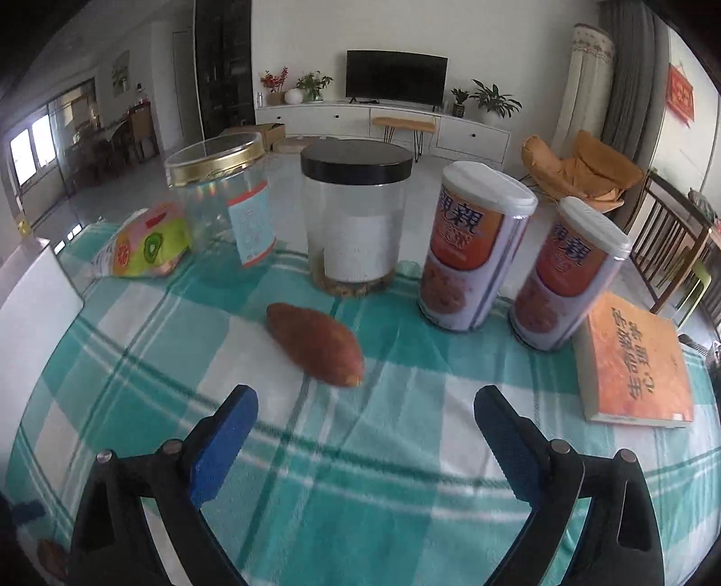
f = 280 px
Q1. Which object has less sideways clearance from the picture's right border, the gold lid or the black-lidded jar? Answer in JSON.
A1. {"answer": "the black-lidded jar"}

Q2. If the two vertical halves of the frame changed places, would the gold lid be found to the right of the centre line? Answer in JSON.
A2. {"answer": "yes"}

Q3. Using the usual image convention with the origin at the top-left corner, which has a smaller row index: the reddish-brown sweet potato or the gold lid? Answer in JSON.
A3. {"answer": "the gold lid"}

